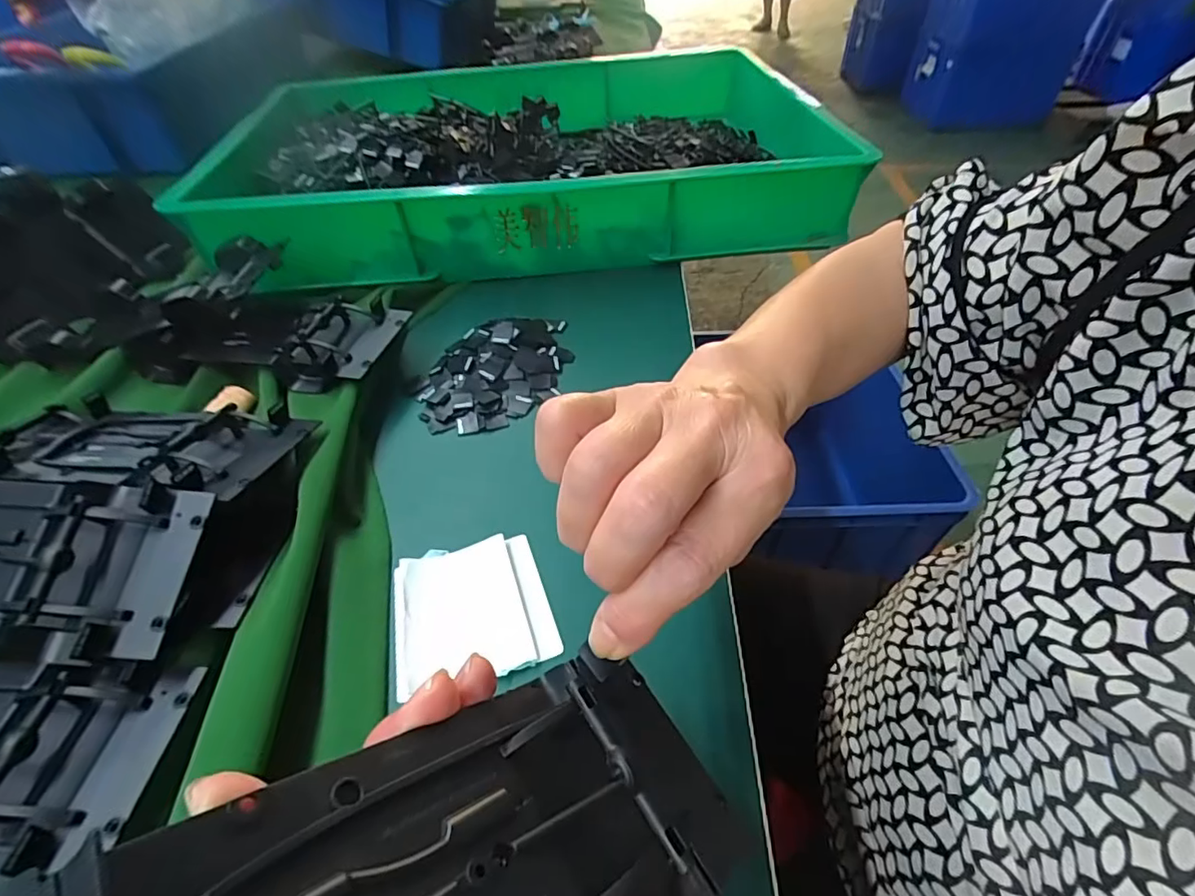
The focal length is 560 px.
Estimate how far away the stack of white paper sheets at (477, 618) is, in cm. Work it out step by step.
Edges: (394, 660), (555, 619)
Real size ≈ 8.0 cm
Size in the image = √((555 − 394)² + (660 − 619)²) = 166 px
Depth = focal length × real size ÷ size in the image = 560 × 8.0 ÷ 166 = 27.0 cm
